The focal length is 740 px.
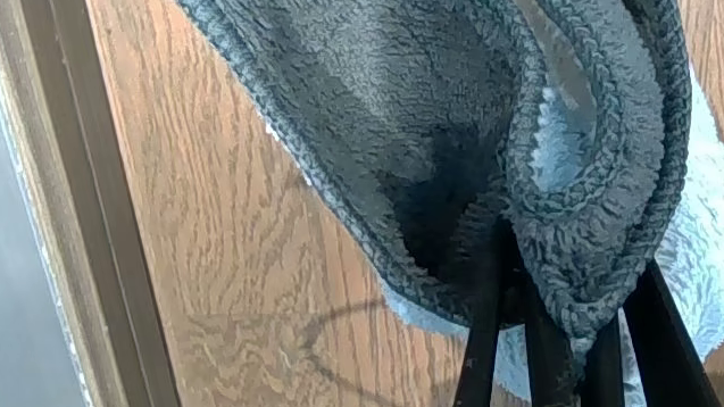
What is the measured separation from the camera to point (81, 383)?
48.9 cm

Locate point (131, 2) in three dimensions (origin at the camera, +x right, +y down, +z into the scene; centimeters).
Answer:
(-13.1, -11.6, 47.5)

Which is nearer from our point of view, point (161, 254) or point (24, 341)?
point (24, 341)

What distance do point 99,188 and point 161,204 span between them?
43 mm

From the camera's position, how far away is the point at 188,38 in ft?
1.564

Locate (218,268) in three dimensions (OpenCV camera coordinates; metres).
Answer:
(-0.094, 0.046, 0.531)

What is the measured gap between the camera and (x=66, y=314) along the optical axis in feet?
1.546

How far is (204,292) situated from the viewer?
539mm

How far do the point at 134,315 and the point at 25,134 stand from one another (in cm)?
14.0

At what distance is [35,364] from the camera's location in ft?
1.480

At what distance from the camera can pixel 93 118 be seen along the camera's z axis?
0.482 m

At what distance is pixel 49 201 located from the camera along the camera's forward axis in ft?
1.486

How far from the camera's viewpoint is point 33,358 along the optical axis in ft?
1.473

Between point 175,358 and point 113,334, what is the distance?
0.247ft

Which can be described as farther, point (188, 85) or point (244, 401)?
point (244, 401)

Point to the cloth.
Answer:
(454, 102)

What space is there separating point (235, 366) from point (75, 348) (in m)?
0.115
